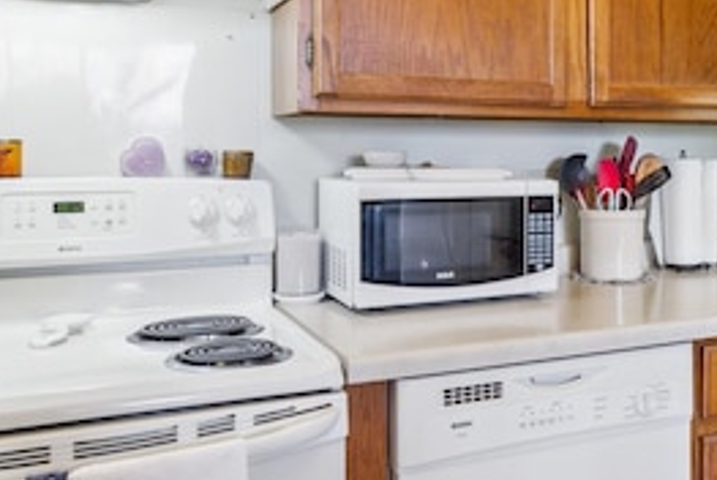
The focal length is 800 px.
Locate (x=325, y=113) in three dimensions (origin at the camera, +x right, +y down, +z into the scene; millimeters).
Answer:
(-57, -266, 1700)

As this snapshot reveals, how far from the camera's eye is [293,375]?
1301 mm

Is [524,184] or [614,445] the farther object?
[524,184]

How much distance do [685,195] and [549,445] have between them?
0.92 meters

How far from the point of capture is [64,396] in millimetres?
1226

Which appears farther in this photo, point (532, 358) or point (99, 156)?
point (99, 156)

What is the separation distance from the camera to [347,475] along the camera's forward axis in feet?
4.52

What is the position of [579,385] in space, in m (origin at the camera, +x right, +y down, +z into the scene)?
(0.41, 0.27, 1.45)

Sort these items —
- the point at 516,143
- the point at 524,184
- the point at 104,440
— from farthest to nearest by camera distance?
1. the point at 516,143
2. the point at 524,184
3. the point at 104,440

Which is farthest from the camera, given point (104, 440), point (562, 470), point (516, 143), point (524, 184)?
point (516, 143)

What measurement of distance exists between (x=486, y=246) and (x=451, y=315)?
0.18m

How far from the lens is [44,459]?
119 cm

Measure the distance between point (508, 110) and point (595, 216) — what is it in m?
0.40

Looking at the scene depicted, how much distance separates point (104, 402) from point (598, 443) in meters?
0.83

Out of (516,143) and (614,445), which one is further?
(516,143)

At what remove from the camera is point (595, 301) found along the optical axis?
68.4 inches

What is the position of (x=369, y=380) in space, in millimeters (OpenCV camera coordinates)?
(29, 224, 1354)

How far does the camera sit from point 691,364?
59.7 inches

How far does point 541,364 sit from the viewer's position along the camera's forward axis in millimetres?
1432

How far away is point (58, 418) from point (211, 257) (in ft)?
2.07

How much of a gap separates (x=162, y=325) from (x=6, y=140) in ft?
1.65

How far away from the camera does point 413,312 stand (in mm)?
1693

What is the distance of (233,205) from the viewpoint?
1781mm
